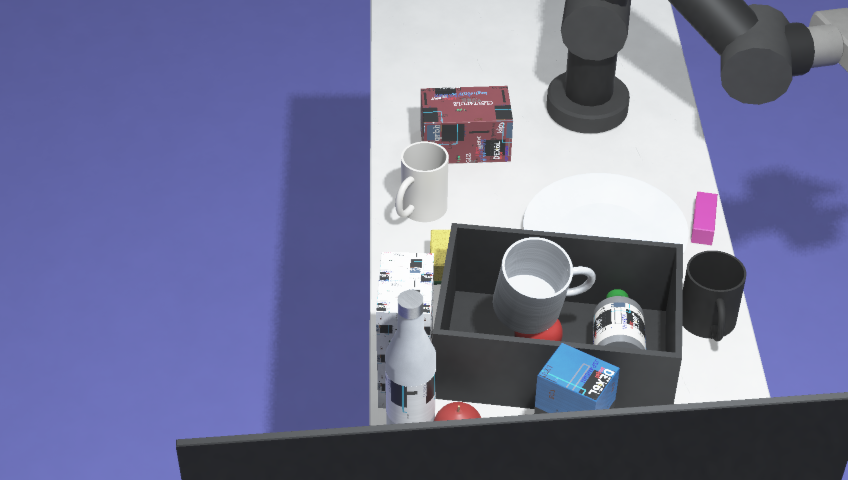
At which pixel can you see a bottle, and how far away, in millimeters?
(410, 365), 1734 millimeters

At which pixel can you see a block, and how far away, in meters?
(704, 218), 2.098 meters

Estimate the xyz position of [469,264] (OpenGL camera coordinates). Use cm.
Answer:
(6.1, -3.3, -199.0)

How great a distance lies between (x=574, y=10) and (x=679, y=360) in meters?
0.60

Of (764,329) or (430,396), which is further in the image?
(764,329)

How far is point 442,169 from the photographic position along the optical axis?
2078mm

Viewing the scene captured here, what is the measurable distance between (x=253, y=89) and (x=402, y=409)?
6.083 feet

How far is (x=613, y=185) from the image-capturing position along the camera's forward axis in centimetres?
217.1

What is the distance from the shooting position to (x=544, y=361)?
5.963 ft

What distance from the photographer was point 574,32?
7.104ft

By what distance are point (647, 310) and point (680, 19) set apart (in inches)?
73.76

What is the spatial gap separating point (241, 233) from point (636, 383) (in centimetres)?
148.9

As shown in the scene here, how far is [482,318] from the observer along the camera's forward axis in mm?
1990

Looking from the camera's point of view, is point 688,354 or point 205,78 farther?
point 205,78

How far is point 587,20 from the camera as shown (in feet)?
7.05

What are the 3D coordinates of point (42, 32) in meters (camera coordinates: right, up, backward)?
(-0.938, 0.510, -3.676)

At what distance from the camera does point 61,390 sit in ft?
9.30

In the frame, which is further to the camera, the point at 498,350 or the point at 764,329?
the point at 764,329

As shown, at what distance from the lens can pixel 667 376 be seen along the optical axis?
1.81 meters
